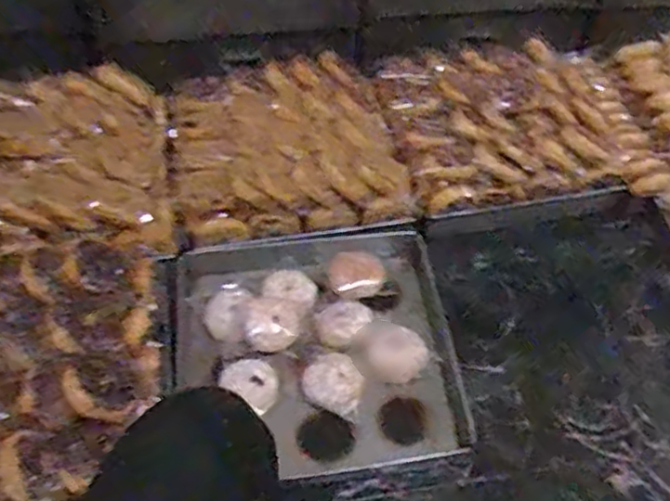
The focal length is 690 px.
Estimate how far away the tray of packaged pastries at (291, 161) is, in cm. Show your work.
Edges: (175, 203), (408, 170)
Physical span ≈ 42.5 cm
Span in pixels = sqrt((408 - 175)^2 + (203 - 170)^2) = 235 px
Distance from the camera = focal length * physical span / span in pixels = 690 * 42.5 / 235 = 124.8 cm
